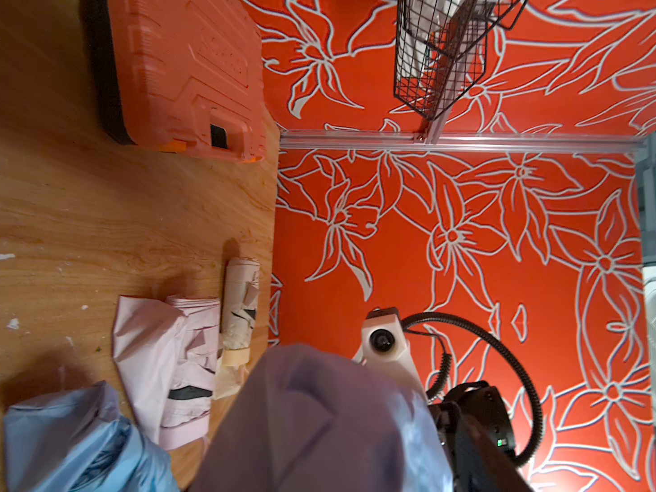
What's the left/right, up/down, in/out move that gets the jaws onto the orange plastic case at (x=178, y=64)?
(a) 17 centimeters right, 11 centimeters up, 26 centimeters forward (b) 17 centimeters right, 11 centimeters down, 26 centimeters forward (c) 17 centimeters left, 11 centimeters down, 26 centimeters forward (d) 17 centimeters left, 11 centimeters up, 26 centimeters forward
(d) 17 centimeters left, 11 centimeters up, 26 centimeters forward
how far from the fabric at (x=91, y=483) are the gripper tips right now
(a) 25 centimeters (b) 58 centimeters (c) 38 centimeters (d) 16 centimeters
(a) 25 centimeters
